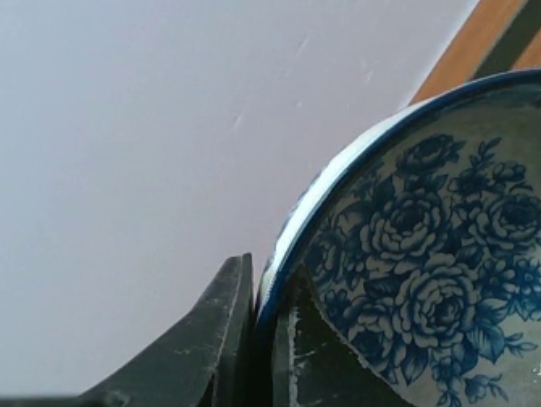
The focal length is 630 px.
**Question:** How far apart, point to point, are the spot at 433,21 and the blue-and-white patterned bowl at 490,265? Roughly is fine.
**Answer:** ~284 mm

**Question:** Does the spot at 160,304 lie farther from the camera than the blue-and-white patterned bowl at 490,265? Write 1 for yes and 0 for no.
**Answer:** 1

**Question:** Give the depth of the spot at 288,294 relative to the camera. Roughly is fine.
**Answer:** ~114 mm

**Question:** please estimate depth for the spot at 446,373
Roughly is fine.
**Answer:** ~168 mm

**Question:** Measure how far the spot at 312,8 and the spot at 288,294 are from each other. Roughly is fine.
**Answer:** ~317 mm

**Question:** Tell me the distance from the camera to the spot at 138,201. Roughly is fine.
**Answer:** ~467 mm

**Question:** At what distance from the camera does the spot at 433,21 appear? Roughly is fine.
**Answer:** ~409 mm

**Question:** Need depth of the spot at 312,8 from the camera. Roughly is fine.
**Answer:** ~397 mm

